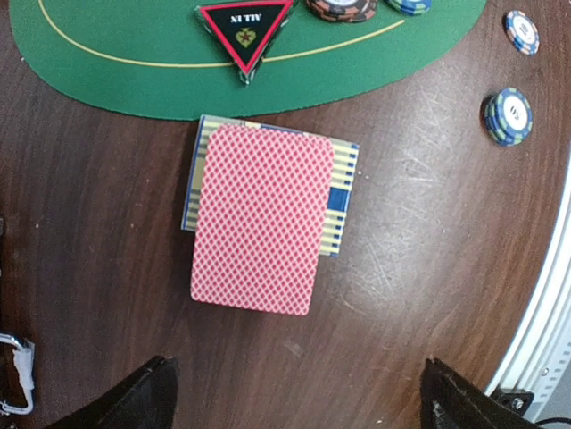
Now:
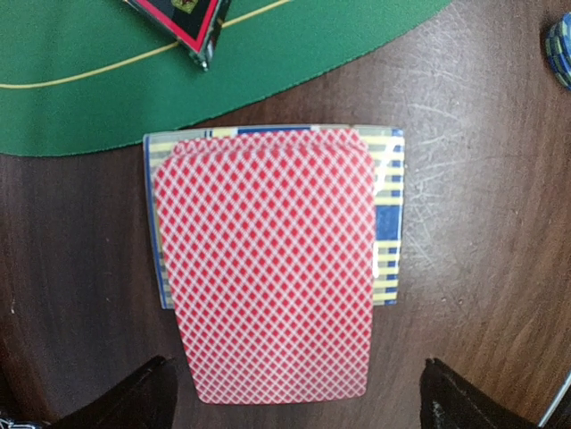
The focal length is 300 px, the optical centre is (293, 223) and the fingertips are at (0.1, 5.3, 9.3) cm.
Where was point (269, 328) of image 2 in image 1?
[249, 249]
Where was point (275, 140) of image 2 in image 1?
[281, 135]
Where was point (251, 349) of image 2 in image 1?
[234, 263]
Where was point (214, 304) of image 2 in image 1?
[219, 226]
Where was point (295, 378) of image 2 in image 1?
[258, 291]
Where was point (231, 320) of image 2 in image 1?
[227, 239]
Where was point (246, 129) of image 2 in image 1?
[266, 126]
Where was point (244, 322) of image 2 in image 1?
[235, 242]
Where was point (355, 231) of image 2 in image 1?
[312, 198]
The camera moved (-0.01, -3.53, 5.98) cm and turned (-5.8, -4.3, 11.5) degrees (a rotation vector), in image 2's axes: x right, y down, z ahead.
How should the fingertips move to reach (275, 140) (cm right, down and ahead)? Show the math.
In image 1: (281, 135)
Lens distortion: small
Corrected for the turn = (281, 135) rotated by (5.8, 4.3, -11.5) degrees = (282, 103)
Parallax in y = 103 - 140 = -37 px
Pixels from centre = 103 - 223 = -120 px
Depth = (focal length * move down - pixels from centre * move ahead) / parallax = (300 * (-3.53) - (-120) * 5.98) / (-37) = (-1059 - (-717.6)) / (-37) = -341.4 / (-37) = 9.2 cm
Right of the camera = (x - centre x) * depth / focal length = (275 - 293) * 9.2 / 300 = -0.6 cm
Down from the camera = (y - centre y) * depth / focal length = (140 - 223) * 9.2 / 300 = -2.5 cm
From the fingertips = (right, down, depth) - fingertips = (-0.6, -2.5, 9.2) - (0.1, 5.3, 9.3) = (-0.7, -7.8, -0.1) cm
Would closing now pinch that exact spot? no
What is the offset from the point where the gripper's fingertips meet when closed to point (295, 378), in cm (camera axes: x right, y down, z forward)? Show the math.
In image 1: (258, 291)
Lens distortion: too large to triangulate
Depth by eye ≈ 9.7 cm
Right of the camera ≈ 0.1 cm
Down from the camera ≈ 5.4 cm
From the fingertips = (right, down, depth) - fingertips = (0.1, 5.4, 9.7) - (0.1, 5.3, 9.3) = (0.0, 0.1, 0.4) cm
Would closing now pinch that exact spot? yes
